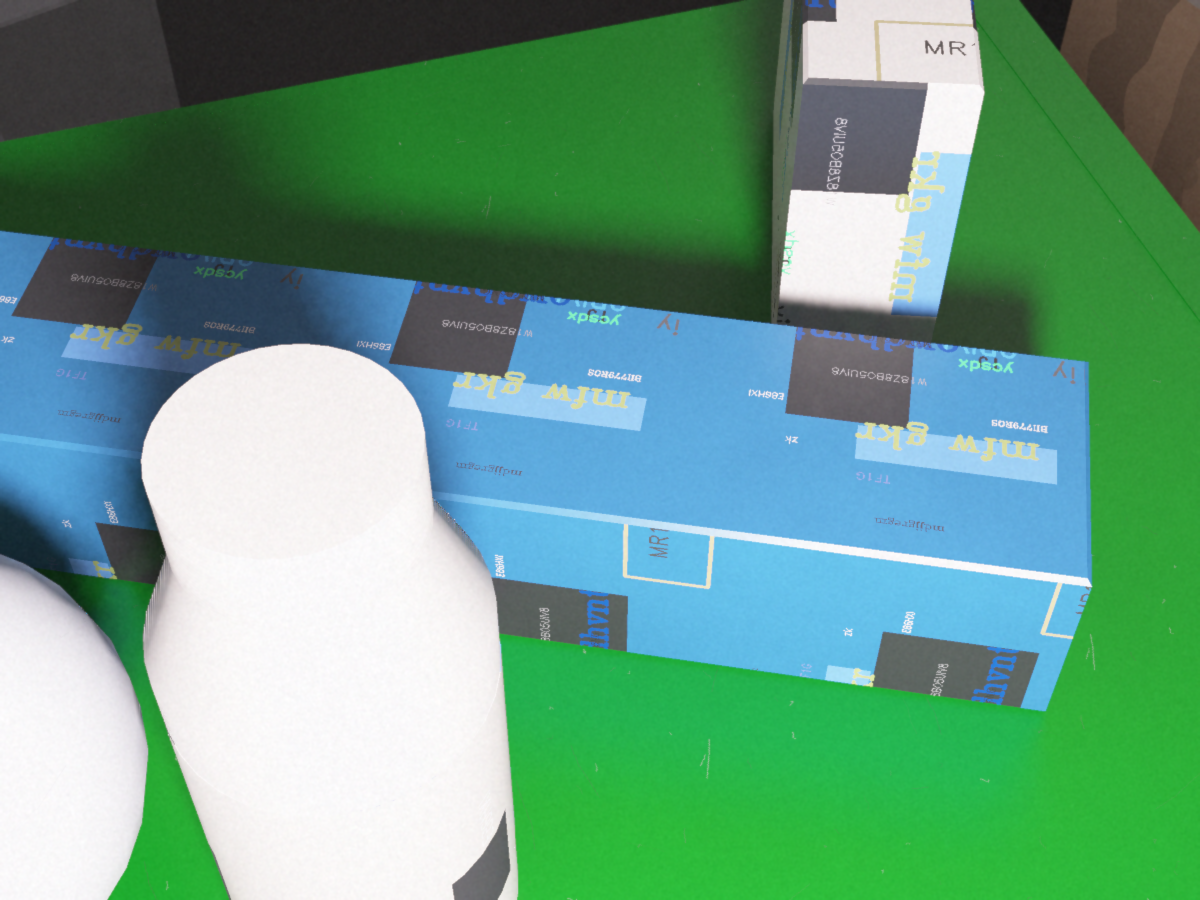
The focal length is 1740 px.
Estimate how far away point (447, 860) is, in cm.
22.4
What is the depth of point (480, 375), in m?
0.284
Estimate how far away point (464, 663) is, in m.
0.202
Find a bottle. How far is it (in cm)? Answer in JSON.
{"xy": [325, 638], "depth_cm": 18.8}
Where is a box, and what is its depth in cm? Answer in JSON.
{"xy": [870, 160], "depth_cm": 29.0}
